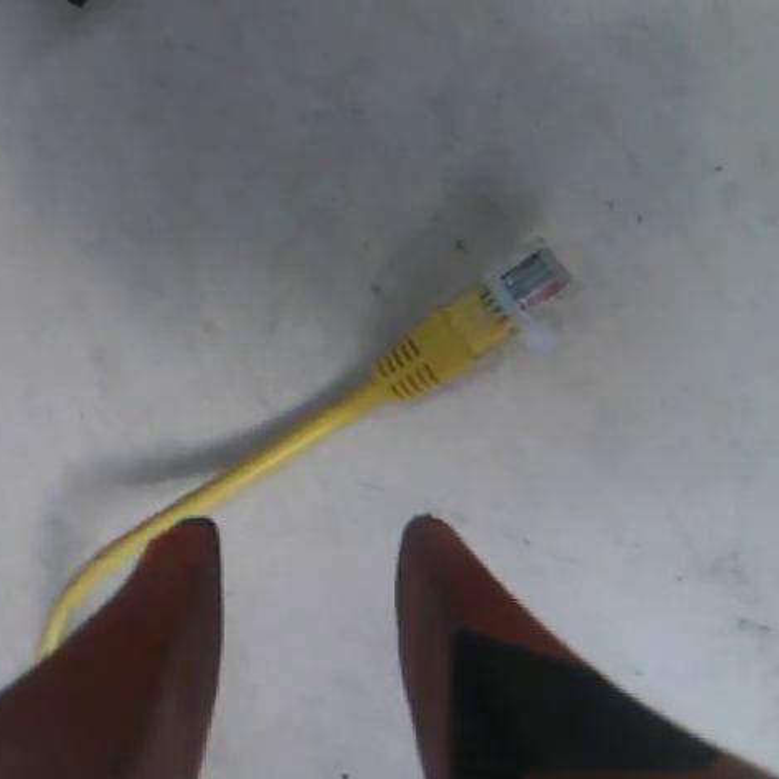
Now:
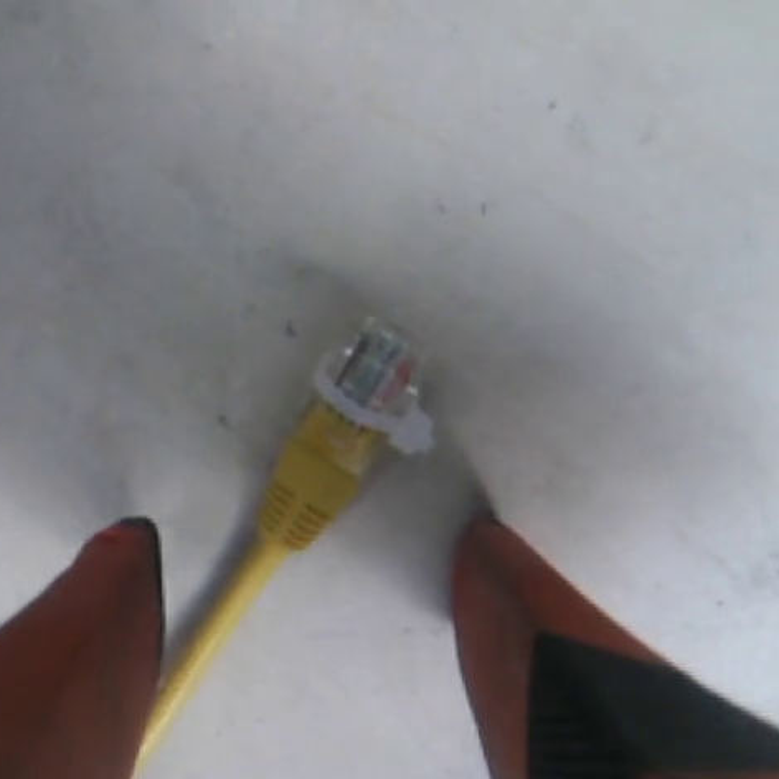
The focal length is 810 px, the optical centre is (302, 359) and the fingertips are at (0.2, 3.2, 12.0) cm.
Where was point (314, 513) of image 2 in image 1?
[427, 372]
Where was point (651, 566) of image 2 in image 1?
[635, 528]
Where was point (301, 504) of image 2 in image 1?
[420, 362]
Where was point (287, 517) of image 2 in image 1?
[404, 369]
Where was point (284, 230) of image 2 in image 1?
[488, 172]
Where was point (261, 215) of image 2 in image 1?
[477, 154]
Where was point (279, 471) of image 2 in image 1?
[417, 330]
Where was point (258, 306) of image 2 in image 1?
[442, 217]
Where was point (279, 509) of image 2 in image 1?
[401, 360]
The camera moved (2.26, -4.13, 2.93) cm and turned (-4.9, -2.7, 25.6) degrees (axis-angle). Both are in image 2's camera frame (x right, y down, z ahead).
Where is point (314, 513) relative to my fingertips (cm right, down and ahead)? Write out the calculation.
In image 1: (427, 372)
Lens distortion: small
Corrected for the turn = (427, 372) rotated by (4.9, 2.7, -25.6) degrees = (444, 240)
Shift in y = 240 − 513 = -273 px
Pixels from centre = 240 − 359 = -119 px
Depth = (focal length × move down − pixels from centre × move ahead) / shift = (810 × (-4.13) − (-119) × 2.93) / (-273) = (-3345.3 − (-348.67)) / (-273) = -2996.63 / (-273) = 11.0 cm
Right of the camera = (x − centre x) × depth / focal length = (314 − 302) × 11.0 / 810 = 0.2 cm
Down from the camera = (y − centre y) × depth / focal length = (513 − 359) × 11.0 / 810 = 2.1 cm
Offset = (right, down, depth) − fingertips = (0.2, 2.1, 11.0) − (0.2, 3.2, 12.0) = (0.0, -1.1, -1.0) cm
Between the fingers? maybe
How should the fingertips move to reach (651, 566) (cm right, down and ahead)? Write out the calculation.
In image 1: (635, 528)
Lens distortion: small
Corrected for the turn = (635, 528) rotated by (4.9, 2.7, -25.6) degrees = (703, 291)
Shift in y = 291 − 566 = -275 px
Pixels from centre = 291 − 359 = -68 px
Depth = (focal length × move down − pixels from centre × move ahead) / shift = (810 × (-4.13) − (-68) × 2.93) / (-275) = (-3345.3 − (-199.24)) / (-275) = -3146.06 / (-275) = 11.4 cm
Right of the camera = (x − centre x) × depth / focal length = (651 − 302) × 11.4 / 810 = 4.9 cm
Down from the camera = (y − centre y) × depth / focal length = (566 − 359) × 11.4 / 810 = 2.9 cm
Offset = (right, down, depth) − fingertips = (4.9, 2.9, 11.4) − (0.2, 3.2, 12.0) = (4.7, -0.3, -0.6) cm
Between the fingers? maybe
